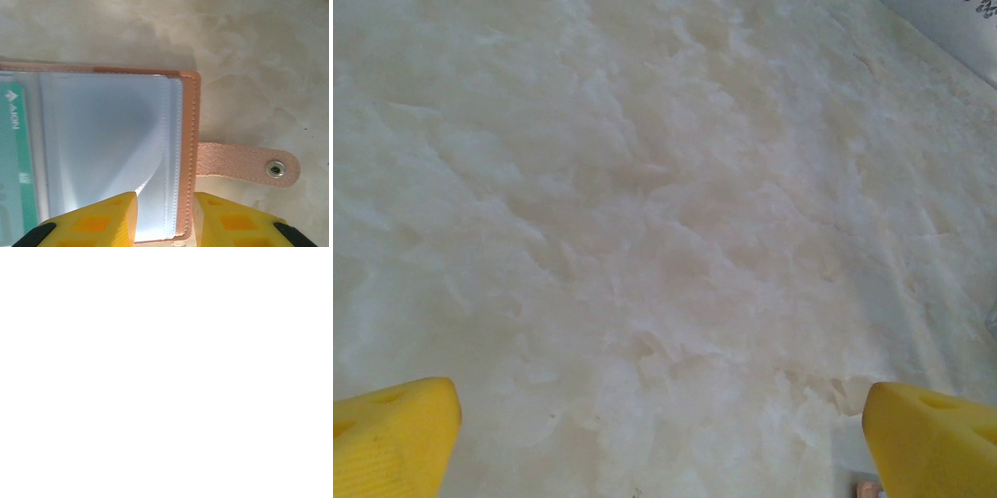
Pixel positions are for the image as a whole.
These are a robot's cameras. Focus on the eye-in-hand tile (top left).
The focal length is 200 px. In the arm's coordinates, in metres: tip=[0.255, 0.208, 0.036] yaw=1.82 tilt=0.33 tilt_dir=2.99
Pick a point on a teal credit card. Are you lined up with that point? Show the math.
Teal credit card: at (15, 154)
Going straight down, the gripper lands at: (159, 177)
Gap right in the picture: about -0.073 m
Gap up in the picture: about 0.020 m
Picture right, in the arm's axes = (cos(yaw), sin(yaw)) = (cos(1.82), sin(1.82)) = (-0.247, 0.969)
Picture up, in the arm's axes = (-sin(yaw), cos(yaw)) = (-0.969, -0.247)
Move = gap right * picture right + gap up * picture up = -0.073 * (-0.247, 0.969) + 0.020 * (-0.969, -0.247) = (-0.001, -0.076) m
Goal = tip + move = (0.255, 0.208) + (-0.001, -0.076) = (0.254, 0.132) m
Length of the move = sqrt((-0.001)^2 + (-0.076)^2) = 0.076 m
Lined up (within 0.02 m)? 0.076 >= 0.02, so no
